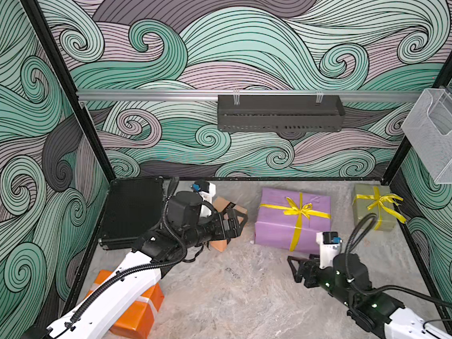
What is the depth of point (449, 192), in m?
0.929
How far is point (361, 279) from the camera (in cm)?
59.6
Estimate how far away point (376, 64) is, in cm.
91.7
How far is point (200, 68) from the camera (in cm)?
93.0
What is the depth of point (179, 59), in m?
0.903
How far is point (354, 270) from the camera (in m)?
0.597
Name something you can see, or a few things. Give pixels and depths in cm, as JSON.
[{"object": "yellow ribbon on green box", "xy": [382, 202], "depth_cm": 106.2}]
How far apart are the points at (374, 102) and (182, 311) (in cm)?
94.9
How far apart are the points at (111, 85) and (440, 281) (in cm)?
127.6
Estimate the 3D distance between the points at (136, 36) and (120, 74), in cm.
13.6
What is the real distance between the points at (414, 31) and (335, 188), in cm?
58.4
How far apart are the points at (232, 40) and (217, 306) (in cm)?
80.2
